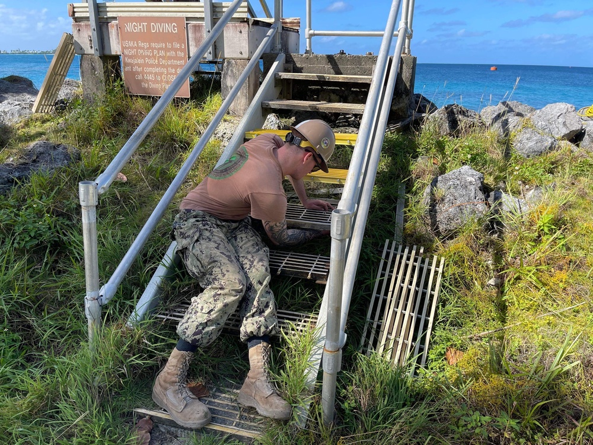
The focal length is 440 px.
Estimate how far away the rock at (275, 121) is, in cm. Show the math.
Edges: (264, 122), (291, 122)
Real size ~ 29.0 cm
Apparent size = 291 - 264 = 27 px
Depth = focal length * real size / apparent size = 440 * 29.0 / 27 = 472.6 cm
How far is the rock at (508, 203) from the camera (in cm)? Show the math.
Edges: (488, 197), (527, 210)
Real size ~ 36.8 cm
Apparent size = sqrt((527 - 488)**2 + (210 - 197)**2) = 41 px
Depth = focal length * real size / apparent size = 440 * 36.8 / 41 = 394.9 cm
